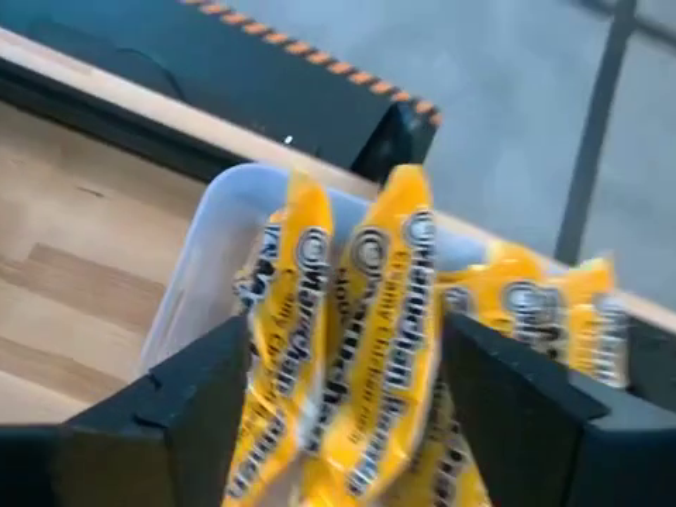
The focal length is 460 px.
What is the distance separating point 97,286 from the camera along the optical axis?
256 mm

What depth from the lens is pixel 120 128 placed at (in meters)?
0.265

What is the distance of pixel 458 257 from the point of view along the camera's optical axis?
21.3 cm

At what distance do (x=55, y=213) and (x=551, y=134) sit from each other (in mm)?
1496

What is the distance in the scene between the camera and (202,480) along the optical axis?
0.230ft

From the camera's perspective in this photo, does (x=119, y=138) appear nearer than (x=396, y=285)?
No

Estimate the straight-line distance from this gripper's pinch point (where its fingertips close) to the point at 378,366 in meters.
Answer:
0.069

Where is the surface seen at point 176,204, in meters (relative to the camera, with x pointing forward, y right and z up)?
(0.275, -0.100, 0.030)

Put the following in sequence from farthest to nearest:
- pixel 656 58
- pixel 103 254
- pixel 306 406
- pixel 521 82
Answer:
pixel 656 58, pixel 521 82, pixel 103 254, pixel 306 406

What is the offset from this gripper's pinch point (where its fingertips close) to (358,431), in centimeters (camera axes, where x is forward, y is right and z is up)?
(6.0, 0.5, -4.7)

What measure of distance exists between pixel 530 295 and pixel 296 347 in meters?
0.098

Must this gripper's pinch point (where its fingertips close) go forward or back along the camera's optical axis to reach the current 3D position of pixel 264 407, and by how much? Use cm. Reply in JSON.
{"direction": "forward", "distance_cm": 5.9}

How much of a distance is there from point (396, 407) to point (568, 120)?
5.120 feet

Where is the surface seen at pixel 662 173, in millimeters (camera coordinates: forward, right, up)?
(1517, 1031, 254)

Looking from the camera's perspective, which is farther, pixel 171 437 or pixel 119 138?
pixel 119 138

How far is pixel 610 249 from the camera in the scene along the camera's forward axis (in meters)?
1.414

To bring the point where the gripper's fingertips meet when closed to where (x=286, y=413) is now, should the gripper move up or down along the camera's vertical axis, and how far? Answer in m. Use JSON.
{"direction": "down", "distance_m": 0.040}

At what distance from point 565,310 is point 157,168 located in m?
0.235

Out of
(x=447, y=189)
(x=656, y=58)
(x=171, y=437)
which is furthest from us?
(x=656, y=58)

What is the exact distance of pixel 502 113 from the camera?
4.699 feet

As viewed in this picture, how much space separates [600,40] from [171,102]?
174.5 cm

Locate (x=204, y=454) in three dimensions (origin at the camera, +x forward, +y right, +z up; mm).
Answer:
(71, -21, -32)

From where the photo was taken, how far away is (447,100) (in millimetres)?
1396

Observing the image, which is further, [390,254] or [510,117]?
[510,117]

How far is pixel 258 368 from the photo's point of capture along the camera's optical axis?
172 millimetres

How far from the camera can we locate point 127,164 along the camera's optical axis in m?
0.273
